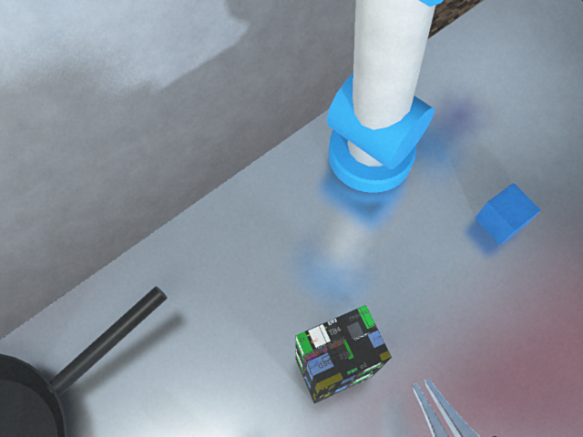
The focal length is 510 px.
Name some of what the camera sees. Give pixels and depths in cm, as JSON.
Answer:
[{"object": "box", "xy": [340, 353], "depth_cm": 52.7}, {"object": "cube", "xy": [506, 213], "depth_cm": 70.3}]

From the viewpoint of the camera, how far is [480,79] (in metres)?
0.871

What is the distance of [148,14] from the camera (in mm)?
897

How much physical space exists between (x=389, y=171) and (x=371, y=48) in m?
0.264

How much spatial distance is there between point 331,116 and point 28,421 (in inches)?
21.75

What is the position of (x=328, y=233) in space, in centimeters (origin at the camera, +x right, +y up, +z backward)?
(5.5, -2.2, -75.1)

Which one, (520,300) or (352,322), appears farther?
(520,300)

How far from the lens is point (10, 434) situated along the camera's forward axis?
0.636 metres

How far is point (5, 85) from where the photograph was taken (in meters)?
0.814

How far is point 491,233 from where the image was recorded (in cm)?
74.4

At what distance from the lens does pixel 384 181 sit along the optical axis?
75.0 cm

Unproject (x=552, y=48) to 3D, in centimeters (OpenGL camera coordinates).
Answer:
(47.0, 30.5, -90.0)

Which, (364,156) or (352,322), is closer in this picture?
(352,322)

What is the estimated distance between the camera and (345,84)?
67.9cm

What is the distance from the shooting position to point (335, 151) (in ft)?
2.525

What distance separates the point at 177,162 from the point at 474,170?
2.493 feet

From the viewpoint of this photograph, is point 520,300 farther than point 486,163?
No

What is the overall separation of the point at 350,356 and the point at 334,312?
6.90 inches
